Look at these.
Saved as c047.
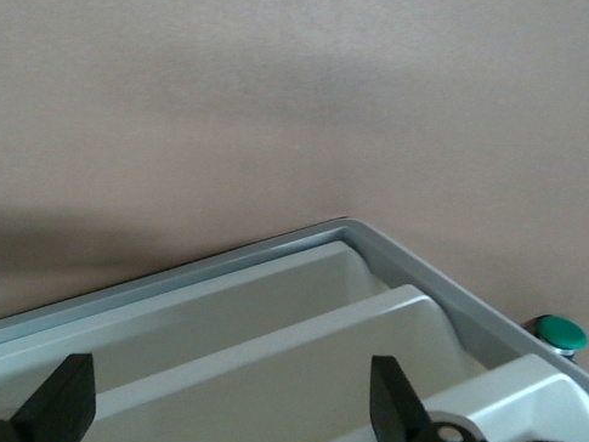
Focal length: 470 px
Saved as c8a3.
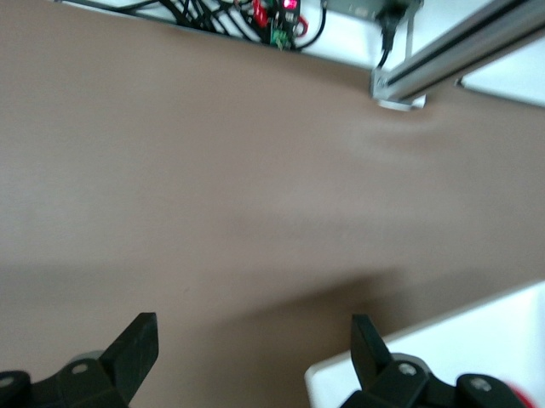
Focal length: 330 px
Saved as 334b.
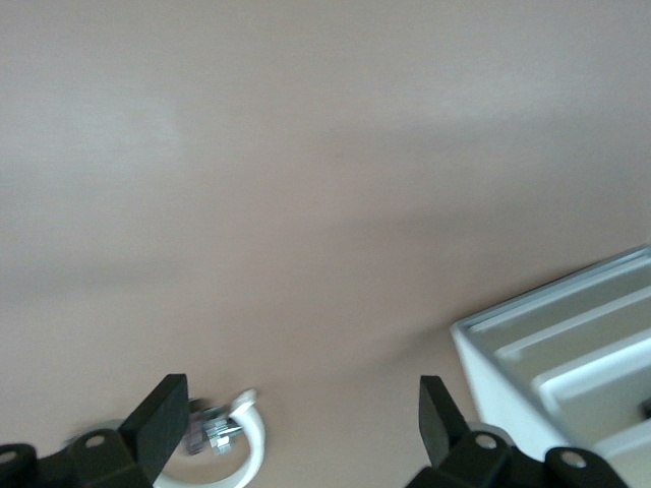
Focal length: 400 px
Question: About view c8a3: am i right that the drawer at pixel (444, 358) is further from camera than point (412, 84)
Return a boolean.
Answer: false

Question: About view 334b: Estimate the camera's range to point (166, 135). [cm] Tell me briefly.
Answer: 40.1 cm or so.

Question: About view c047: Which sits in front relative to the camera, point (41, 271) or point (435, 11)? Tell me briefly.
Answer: Point (41, 271) is closest.

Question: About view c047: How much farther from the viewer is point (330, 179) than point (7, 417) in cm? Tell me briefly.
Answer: It's 8.4 cm farther away.

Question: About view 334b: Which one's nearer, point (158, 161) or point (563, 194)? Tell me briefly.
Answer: Point (158, 161) is closest.

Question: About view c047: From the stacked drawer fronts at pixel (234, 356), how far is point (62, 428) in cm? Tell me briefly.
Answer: About 7.9 cm, straight-line.

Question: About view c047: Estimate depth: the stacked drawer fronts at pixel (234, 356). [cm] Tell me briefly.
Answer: It's about 19.6 cm away.

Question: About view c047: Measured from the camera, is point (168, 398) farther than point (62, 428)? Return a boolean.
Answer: true

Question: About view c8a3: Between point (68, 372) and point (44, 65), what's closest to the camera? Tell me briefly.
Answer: Point (68, 372) sits closer.

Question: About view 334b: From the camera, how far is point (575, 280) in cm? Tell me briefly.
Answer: 49.9 cm from the camera.

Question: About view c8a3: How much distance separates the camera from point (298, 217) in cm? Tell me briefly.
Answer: Close to 40.7 cm.

